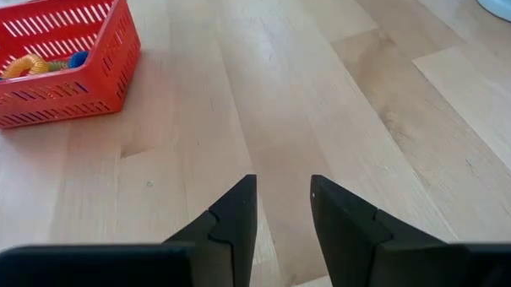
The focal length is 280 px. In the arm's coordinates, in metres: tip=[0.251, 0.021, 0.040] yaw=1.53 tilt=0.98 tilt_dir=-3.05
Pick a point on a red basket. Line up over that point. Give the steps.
Red basket: pixel (53, 27)
Spot straight below the gripper: (299, 230)
Gap right in the picture ≈ -0.218 m
Gap up in the picture ≈ 0.190 m
Picture right, in the arm's axes = (cos(yaw), sin(yaw)) = (cos(1.53), sin(1.53)) = (0.041, 0.999)
Picture up, in the arm's axes = (-sin(yaw), cos(yaw)) = (-0.999, 0.041)
Move = gap right × picture right + gap up × picture up = -0.218 × (0.041, 0.999) + 0.190 × (-0.999, 0.041) = (-0.199, -0.210) m
New position = tip + move = (0.251, 0.021) + (-0.199, -0.210) = (0.052, -0.189) m
Length of the move = √((-0.199)² + (-0.210)²) = 0.289 m
Lined up before moving (within 0.02 m)? 0.289 ≥ 0.02, so no
